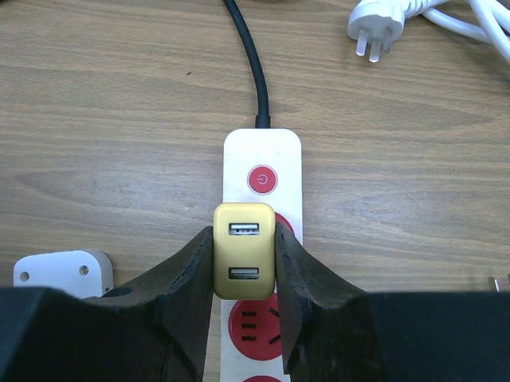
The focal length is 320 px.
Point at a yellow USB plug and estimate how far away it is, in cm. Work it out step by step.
Position in the image: (243, 234)
Endpoints: (244, 203), (244, 299)
Size in pixels = 299 − 203 = 96 px
True size ≈ 3.9 cm
Distance = focal length × true size ÷ size in pixels = 320 × 3.9 ÷ 96 = 13.0 cm
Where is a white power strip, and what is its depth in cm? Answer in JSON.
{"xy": [82, 272], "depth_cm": 19.2}
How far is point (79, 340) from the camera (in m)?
0.040
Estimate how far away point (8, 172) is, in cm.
21.3
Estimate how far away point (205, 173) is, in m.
0.212
